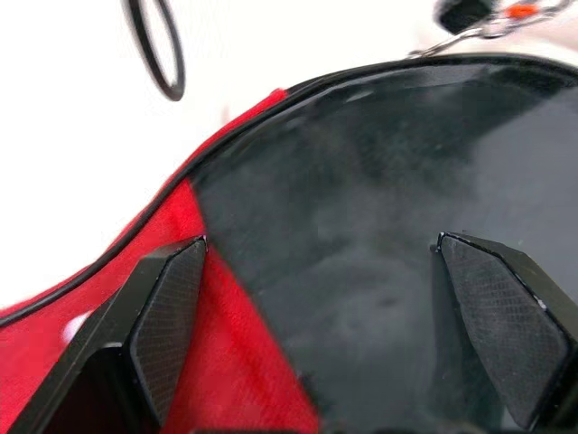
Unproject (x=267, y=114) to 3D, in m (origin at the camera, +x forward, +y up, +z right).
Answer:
(0.124, 0.036, -0.006)

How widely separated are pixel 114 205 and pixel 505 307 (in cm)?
12.3

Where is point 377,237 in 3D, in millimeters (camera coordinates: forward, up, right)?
(109, -6, 29)

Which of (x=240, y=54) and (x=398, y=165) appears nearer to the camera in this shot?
(x=398, y=165)

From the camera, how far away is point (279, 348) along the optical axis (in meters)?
0.090

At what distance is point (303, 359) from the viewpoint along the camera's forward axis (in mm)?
90

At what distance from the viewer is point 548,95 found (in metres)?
0.137

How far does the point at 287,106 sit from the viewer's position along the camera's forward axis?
0.126m

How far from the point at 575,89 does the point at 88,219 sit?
19.0 cm

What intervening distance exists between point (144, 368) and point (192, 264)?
32 millimetres

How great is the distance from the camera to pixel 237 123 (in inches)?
4.75

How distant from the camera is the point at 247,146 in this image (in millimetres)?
119

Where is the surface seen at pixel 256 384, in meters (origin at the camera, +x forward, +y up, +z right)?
(0.085, -0.040, -0.006)

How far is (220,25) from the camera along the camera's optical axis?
179 millimetres

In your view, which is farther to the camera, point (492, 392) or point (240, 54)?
point (240, 54)

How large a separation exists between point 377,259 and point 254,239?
0.037 m

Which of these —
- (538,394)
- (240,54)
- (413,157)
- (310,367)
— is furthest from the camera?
(240,54)

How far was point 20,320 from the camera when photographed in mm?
97

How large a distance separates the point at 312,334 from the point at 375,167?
0.059 metres

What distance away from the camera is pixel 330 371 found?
0.090 m

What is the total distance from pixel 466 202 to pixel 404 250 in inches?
1.17

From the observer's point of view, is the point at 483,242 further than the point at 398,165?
No

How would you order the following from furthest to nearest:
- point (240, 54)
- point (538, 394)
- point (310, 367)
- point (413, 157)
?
point (240, 54) > point (413, 157) > point (310, 367) > point (538, 394)
